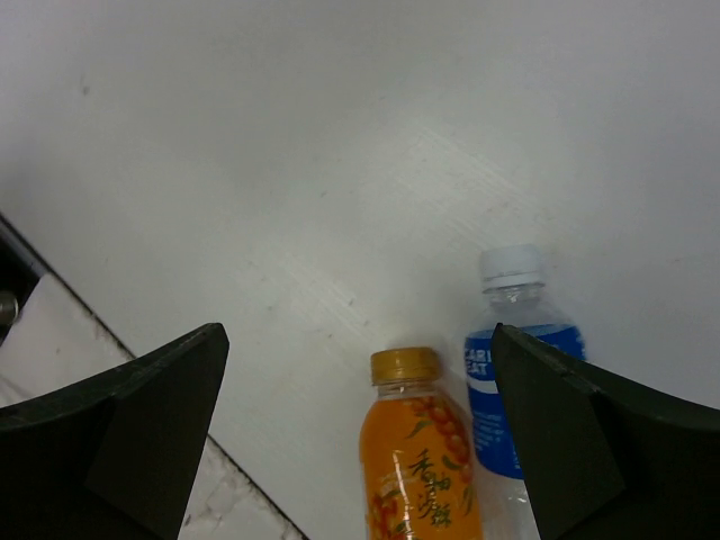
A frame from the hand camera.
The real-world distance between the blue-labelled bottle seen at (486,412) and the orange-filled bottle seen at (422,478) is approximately 4.7 cm.
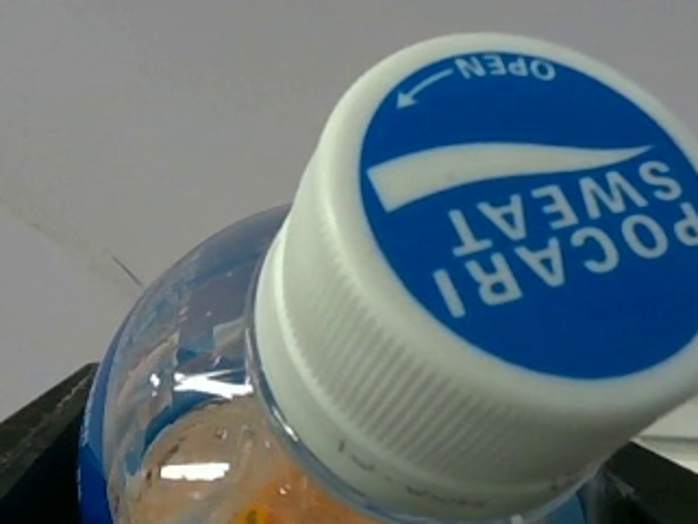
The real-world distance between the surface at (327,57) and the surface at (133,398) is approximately 29.3 cm.
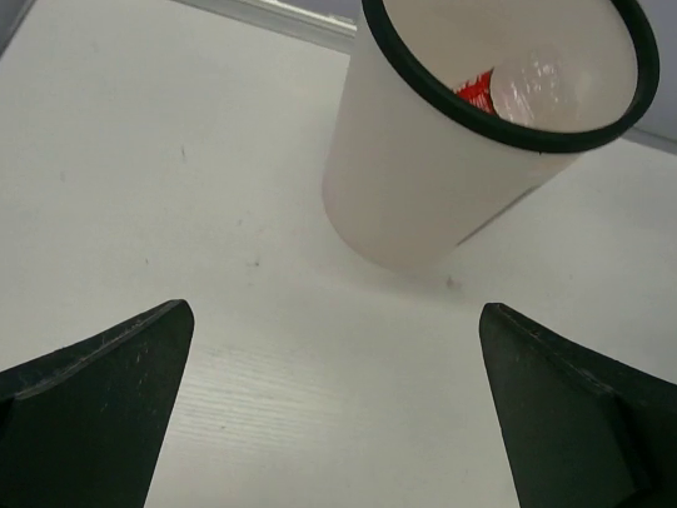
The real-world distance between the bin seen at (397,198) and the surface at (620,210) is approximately 36.0 cm.
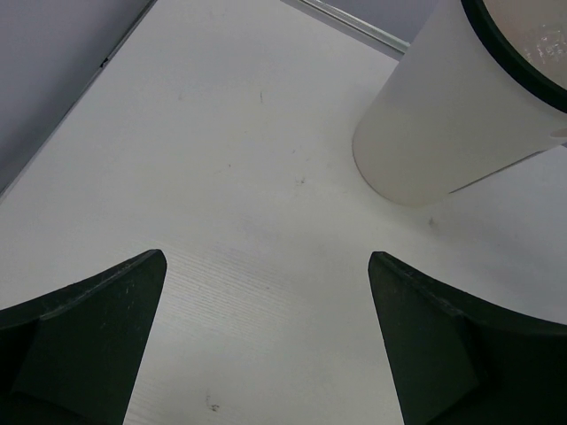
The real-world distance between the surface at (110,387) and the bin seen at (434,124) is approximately 32.4 cm.
